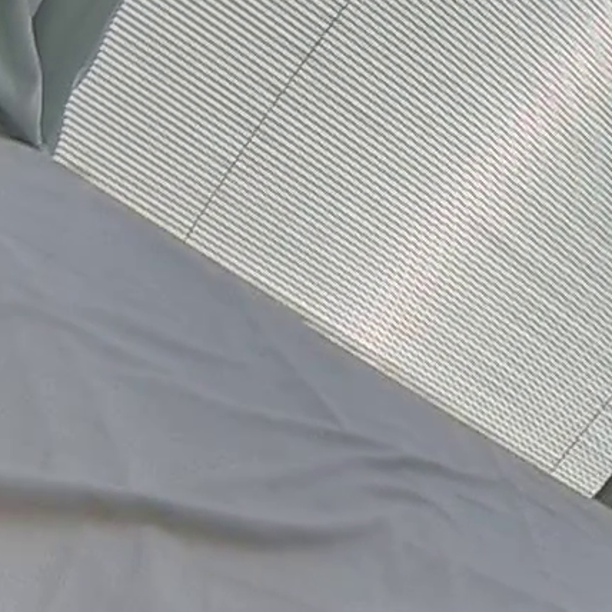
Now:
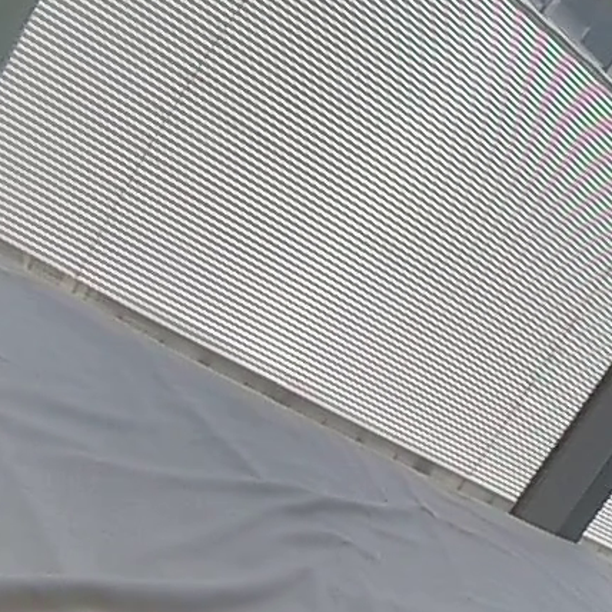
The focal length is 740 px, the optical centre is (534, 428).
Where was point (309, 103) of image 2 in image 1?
[419, 74]
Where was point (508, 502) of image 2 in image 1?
[588, 495]
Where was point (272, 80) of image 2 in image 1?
[383, 49]
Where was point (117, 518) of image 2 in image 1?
[192, 450]
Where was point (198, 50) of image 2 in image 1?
[311, 14]
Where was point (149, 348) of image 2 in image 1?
[241, 303]
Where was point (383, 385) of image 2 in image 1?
[472, 366]
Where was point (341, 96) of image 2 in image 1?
[451, 70]
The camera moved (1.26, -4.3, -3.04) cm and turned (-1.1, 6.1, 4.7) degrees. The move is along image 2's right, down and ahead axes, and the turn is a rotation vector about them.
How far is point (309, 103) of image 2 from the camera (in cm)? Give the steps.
In image 1: (419, 74)
Lens distortion: too large to triangulate
Depth by eye ≈ 108.2 cm
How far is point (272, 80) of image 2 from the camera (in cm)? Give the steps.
In image 1: (383, 49)
Lens distortion: too large to triangulate
Depth by eye ≈ 104.0 cm
